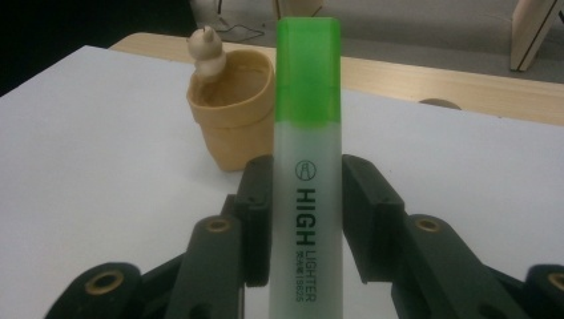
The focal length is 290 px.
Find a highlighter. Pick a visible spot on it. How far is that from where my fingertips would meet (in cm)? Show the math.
Where the fingertips would meet: at (304, 176), depth: about 11.2 cm
Highlighter: at (306, 257), depth: about 8.5 cm
Forward = object depth - fingertip depth = 8.5 - 11.2 = -2.7 cm
Right of the fingertips: about -0.1 cm
Down from the fingertips: about 2.2 cm
Total distance = sqrt(forward^2 + right^2 + down^2) = sqrt((-2.7)^2 + (-0.1)^2 + 2.2^2) = 3.5 cm
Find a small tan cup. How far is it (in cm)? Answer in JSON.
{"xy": [241, 120], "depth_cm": 20.5}
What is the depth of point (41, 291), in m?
0.212
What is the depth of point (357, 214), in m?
0.082
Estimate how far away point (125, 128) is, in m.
0.321
